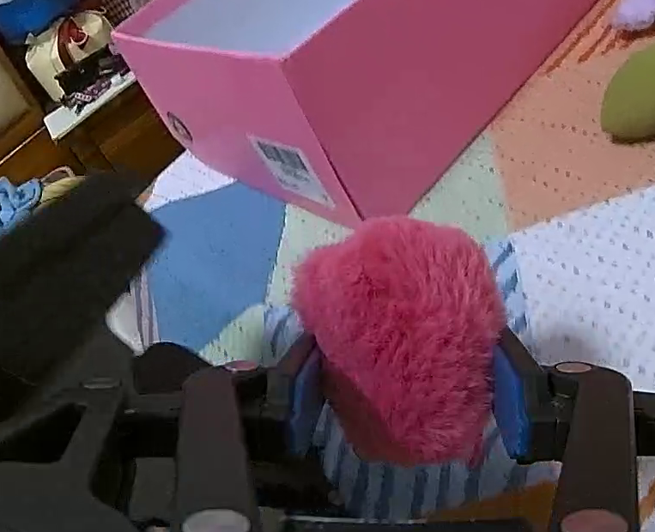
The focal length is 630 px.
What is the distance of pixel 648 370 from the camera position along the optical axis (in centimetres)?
20.4

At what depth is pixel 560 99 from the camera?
1.056 feet

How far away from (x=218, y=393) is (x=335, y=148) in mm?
193

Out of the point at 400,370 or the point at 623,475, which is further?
the point at 400,370

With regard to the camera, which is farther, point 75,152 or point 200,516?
point 75,152

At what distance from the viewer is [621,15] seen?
318 millimetres

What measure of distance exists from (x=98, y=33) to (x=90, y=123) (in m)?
0.204

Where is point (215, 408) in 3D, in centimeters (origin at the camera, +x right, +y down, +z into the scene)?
(-1.6, 2.0, 8.9)

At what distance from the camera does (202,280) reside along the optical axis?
0.351 m

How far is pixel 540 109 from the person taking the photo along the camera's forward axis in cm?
32.4

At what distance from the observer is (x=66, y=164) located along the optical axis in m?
1.167

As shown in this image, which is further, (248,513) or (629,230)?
(629,230)

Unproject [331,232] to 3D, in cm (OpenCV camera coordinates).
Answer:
(0.2, -1.7, 32.9)

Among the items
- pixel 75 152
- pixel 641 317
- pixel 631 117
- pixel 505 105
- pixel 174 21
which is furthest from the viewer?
pixel 75 152

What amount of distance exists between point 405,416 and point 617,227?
16.9 centimetres

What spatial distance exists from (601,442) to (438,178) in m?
0.259

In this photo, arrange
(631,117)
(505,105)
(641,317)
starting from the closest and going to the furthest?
1. (641,317)
2. (631,117)
3. (505,105)

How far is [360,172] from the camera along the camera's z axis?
287mm

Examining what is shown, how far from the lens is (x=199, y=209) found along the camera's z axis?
39.8 centimetres

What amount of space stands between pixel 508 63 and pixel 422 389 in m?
0.255

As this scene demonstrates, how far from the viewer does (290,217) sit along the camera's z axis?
352 mm

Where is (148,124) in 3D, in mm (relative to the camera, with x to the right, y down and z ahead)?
(-330, -250, 1120)
